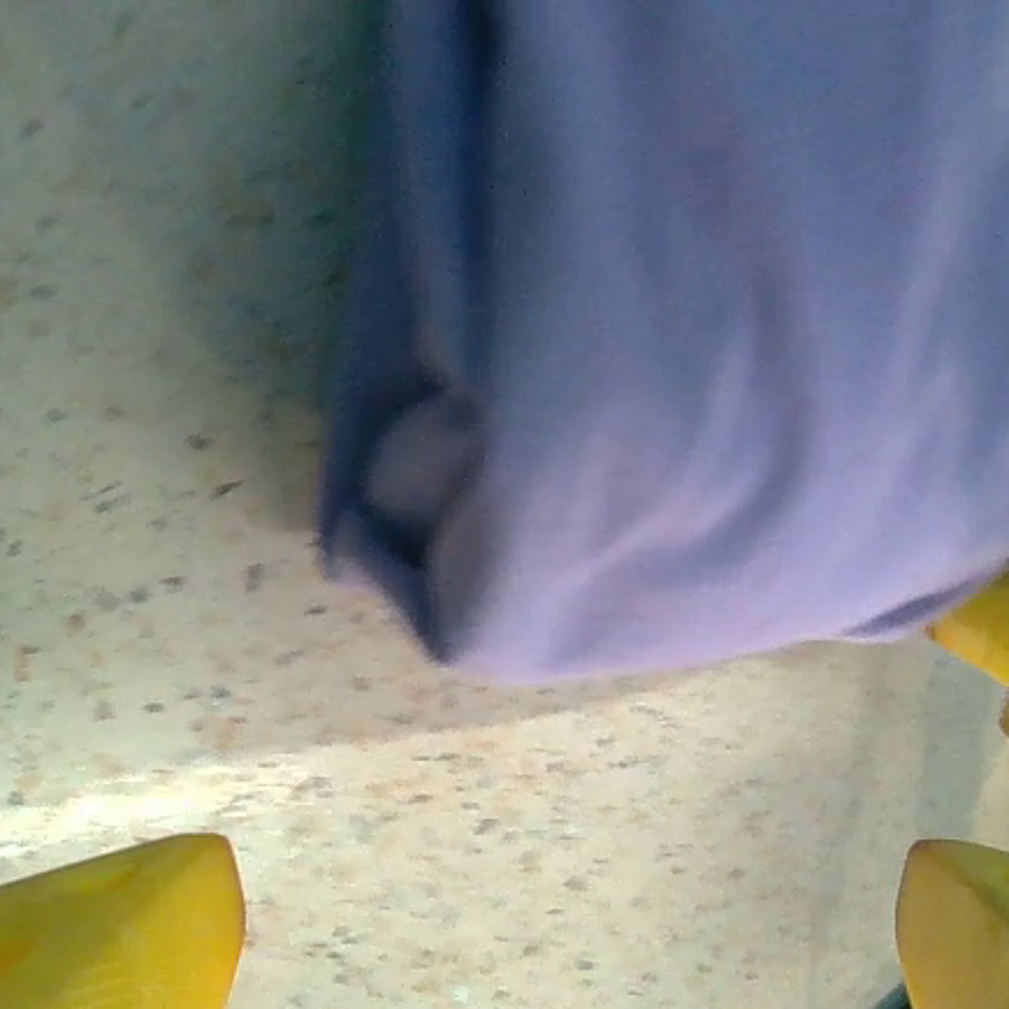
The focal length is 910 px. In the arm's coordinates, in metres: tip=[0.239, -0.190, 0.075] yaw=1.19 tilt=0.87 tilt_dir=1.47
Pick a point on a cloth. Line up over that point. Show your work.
Cloth: pixel (697, 383)
Spot straight below the gripper: (239, 705)
Error right in the picture ≈ 0.042 m
Error up in the picture ≈ 0.048 m
Picture right, in the arm's axes = (cos(yaw), sin(yaw)) = (cos(1.19), sin(1.19)) = (0.372, 0.928)
Picture up, in the arm's axes = (-sin(yaw), cos(yaw)) = (-0.928, 0.372)
Move = error right · picture right + error up · picture up = 0.042 · (0.372, 0.928) + 0.048 · (-0.928, 0.372) = (-0.029, 0.057) m
Goal = tip + move = (0.239, -0.190) + (-0.029, 0.057) = (0.210, -0.133) m
Length of the move = √((-0.029)² + 0.057²) = 0.064 m
Already lined up (within 0.02 m)? 0.064 ≥ 0.02, so no
